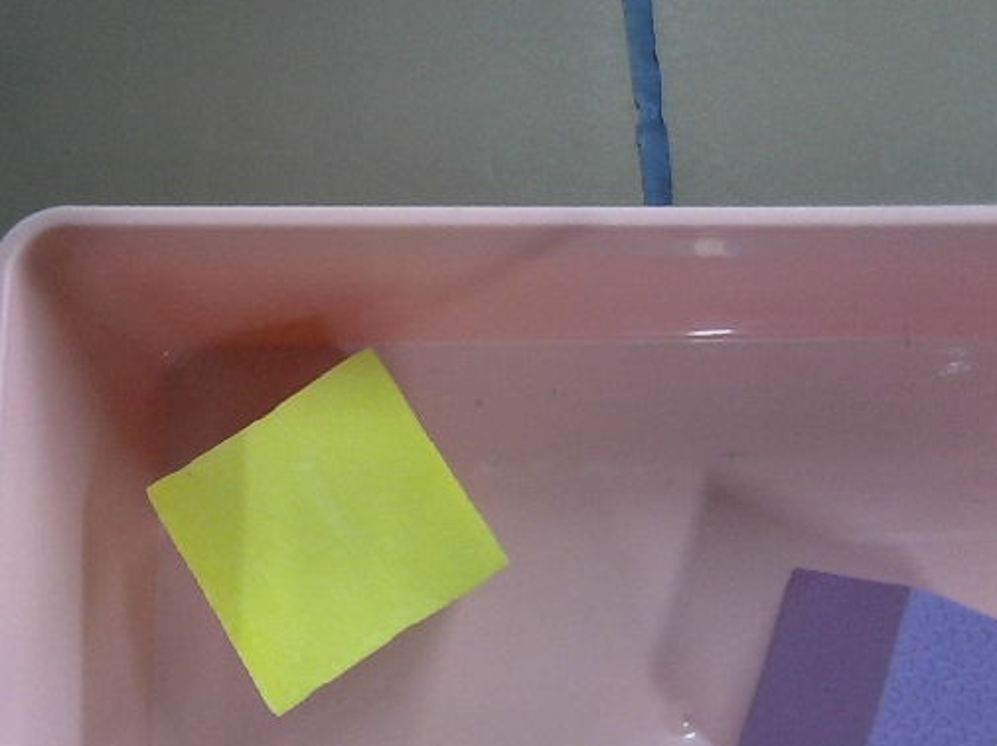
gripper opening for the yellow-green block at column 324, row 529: 6.2 cm.
